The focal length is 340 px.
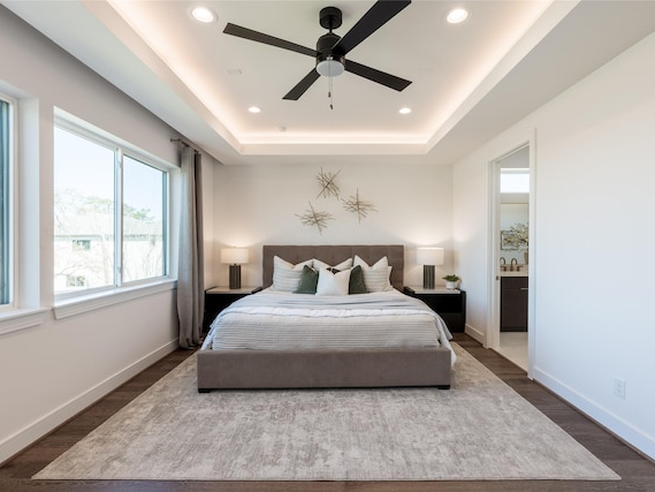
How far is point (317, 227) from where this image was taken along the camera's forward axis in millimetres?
5251

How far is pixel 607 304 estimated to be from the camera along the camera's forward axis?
7.50 ft

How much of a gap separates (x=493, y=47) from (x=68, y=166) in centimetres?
338

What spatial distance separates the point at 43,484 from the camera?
181 cm

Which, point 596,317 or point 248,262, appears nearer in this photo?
point 596,317

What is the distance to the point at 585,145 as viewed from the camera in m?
2.48

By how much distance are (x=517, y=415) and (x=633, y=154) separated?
1925 millimetres

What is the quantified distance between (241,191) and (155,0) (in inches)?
129

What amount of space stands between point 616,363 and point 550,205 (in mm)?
1325

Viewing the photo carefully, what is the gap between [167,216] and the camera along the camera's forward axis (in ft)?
13.7

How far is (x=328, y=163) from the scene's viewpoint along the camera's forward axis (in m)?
5.09

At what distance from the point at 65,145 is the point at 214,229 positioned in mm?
2724

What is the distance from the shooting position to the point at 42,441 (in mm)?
2189

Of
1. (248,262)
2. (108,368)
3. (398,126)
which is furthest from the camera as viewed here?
(248,262)

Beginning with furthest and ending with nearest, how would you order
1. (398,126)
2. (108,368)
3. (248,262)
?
(248,262)
(398,126)
(108,368)

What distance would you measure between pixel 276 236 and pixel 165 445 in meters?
3.43

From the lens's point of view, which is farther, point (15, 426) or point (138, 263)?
point (138, 263)

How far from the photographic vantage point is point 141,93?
2.87m

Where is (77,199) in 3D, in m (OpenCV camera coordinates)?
(-2.01, -0.37, 2.76)

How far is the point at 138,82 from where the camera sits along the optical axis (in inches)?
105

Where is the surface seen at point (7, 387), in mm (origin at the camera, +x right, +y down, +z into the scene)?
(-1873, 831, 2019)

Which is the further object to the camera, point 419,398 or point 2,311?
point 419,398

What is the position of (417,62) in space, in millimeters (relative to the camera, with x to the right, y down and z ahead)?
(741, -1503, 2751)
